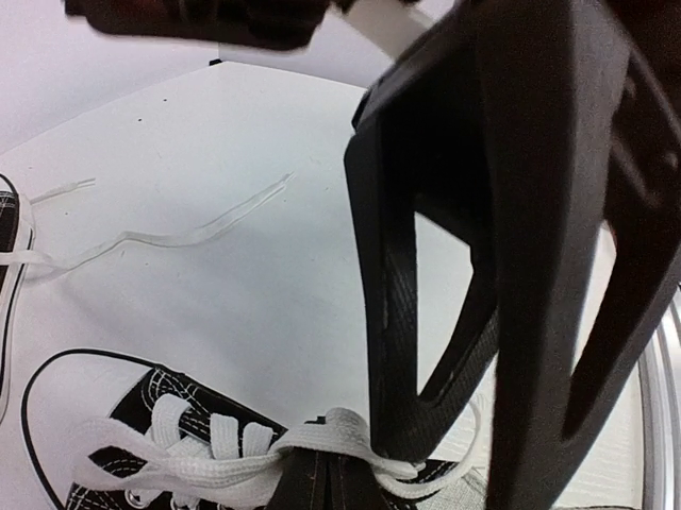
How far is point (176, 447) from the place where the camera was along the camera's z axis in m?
0.10

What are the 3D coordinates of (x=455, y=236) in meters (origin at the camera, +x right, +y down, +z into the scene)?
(0.035, -0.003, 0.098)

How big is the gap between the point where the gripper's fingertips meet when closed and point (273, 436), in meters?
0.03

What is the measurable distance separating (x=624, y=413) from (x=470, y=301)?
0.19 meters

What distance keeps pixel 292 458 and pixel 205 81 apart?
61.5cm

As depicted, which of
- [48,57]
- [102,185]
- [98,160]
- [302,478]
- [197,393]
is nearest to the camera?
[302,478]

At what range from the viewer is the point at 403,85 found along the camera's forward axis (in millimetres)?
73

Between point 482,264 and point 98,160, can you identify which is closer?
point 482,264

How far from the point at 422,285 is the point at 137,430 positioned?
0.19 meters

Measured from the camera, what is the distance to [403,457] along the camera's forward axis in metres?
0.08

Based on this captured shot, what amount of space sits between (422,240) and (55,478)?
271 mm

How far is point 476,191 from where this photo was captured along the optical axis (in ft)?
0.32

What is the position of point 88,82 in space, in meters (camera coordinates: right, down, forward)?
(-0.391, -0.269, 0.452)

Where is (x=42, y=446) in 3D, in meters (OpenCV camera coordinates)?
(-0.112, 0.077, 0.095)

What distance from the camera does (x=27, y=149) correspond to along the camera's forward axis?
34.0 centimetres

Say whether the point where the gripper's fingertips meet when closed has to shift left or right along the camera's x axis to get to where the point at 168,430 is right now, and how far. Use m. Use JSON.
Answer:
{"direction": "left", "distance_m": 0.054}

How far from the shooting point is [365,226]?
0.08 metres

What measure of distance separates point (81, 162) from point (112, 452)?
0.34 metres

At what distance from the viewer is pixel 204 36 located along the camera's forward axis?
69 millimetres

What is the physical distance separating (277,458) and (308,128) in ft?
1.26

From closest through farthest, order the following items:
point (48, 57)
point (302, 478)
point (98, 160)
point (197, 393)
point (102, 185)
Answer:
point (302, 478) → point (197, 393) → point (102, 185) → point (98, 160) → point (48, 57)

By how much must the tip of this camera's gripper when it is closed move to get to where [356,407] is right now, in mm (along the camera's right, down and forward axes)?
(12, 27, 74)

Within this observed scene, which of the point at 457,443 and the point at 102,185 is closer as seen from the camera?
the point at 457,443

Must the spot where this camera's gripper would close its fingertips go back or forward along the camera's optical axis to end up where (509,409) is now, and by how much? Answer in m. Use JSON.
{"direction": "back", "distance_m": 0.051}

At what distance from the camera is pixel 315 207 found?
291 mm

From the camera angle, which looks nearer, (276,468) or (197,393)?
(276,468)

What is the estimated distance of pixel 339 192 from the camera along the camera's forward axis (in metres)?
0.31
